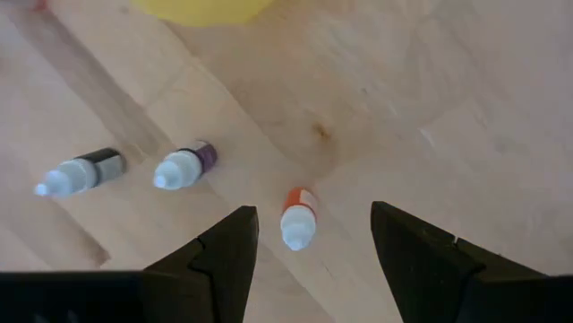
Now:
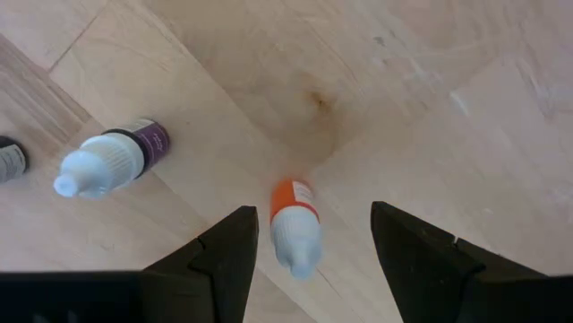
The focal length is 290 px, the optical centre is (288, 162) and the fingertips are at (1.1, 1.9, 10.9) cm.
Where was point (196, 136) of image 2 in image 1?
[236, 154]
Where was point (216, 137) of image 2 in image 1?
[249, 155]
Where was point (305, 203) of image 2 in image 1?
[307, 203]
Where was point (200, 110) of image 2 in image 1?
[239, 136]
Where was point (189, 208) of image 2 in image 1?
[227, 206]
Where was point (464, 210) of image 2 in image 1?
[436, 220]
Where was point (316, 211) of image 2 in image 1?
[314, 212]
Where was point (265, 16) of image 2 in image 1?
[285, 74]
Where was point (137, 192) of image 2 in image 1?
[193, 192]
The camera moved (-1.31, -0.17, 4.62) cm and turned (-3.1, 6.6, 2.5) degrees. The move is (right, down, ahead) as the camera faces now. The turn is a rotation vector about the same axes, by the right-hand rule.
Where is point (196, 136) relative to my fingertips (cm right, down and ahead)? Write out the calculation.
In image 1: (236, 154)
Lens distortion: small
Corrected for the turn = (236, 154) rotated by (3.1, -6.6, -2.5) degrees = (200, 141)
Parallax in y = 141 - 136 = 5 px, too small to triangulate
Depth by eye ≈ 11.8 cm
Right of the camera = (x - centre x) * depth / focal length = (196 - 288) * 11.8 / 290 = -3.7 cm
Down from the camera = (y - centre y) * depth / focal length = (136 - 162) * 11.8 / 290 = -1.1 cm
From the fingertips = (right, down, depth) - fingertips = (-3.7, -1.1, 11.8) - (1.1, 1.9, 10.9) = (-4.8, -3.0, 0.9) cm
Would closing now pinch that exact spot? no
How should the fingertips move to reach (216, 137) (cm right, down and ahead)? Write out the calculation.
In image 1: (249, 155)
Lens distortion: small
Corrected for the turn = (249, 155) rotated by (3.1, -6.6, -2.5) degrees = (214, 141)
Parallax in y = 141 - 137 = 4 px, too small to triangulate
Depth by eye ≈ 11.8 cm
Right of the camera = (x - centre x) * depth / focal length = (216 - 288) * 11.8 / 290 = -2.9 cm
Down from the camera = (y - centre y) * depth / focal length = (137 - 162) * 11.8 / 290 = -1.0 cm
From the fingertips = (right, down, depth) - fingertips = (-2.9, -1.0, 11.8) - (1.1, 1.9, 10.9) = (-4.0, -2.9, 0.9) cm
Would closing now pinch that exact spot? no
